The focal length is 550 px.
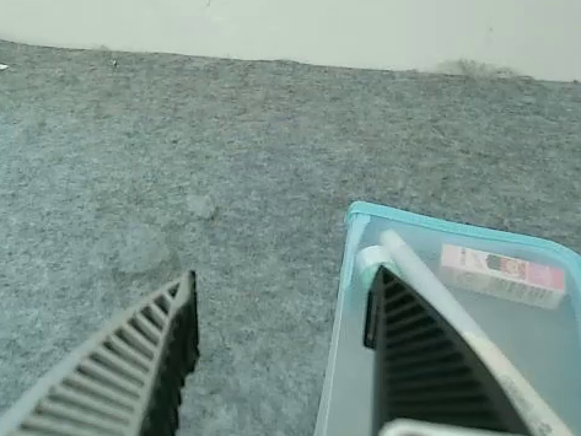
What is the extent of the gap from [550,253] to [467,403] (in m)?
0.213

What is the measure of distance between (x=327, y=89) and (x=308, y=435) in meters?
0.233

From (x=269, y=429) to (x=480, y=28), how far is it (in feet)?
1.002

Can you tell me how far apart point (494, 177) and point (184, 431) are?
215mm

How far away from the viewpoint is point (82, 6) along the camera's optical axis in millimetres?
412

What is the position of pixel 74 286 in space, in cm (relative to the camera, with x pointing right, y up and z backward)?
(-10.4, -3.3, -26.3)

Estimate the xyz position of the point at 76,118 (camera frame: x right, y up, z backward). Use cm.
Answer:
(-13.8, 6.4, -35.0)

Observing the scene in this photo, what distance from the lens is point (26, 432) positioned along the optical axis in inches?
3.14

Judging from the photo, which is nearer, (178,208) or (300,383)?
(300,383)

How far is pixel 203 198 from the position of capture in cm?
30.5

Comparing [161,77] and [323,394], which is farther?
[161,77]

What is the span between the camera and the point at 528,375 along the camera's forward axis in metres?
0.239

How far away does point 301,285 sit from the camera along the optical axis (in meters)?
0.267

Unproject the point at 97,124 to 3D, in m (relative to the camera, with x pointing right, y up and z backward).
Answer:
(-0.123, 0.060, -0.346)

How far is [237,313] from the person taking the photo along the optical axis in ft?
0.838

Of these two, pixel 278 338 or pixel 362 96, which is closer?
pixel 278 338

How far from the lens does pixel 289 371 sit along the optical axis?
23.8 cm

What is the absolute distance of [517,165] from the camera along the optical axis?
328 millimetres

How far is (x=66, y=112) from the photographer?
0.354m

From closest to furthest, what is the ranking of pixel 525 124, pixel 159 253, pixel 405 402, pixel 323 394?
pixel 405 402, pixel 323 394, pixel 159 253, pixel 525 124

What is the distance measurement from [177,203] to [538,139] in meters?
0.220

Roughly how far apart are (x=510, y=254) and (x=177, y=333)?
0.214 meters

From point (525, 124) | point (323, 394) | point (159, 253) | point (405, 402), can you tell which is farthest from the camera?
point (525, 124)
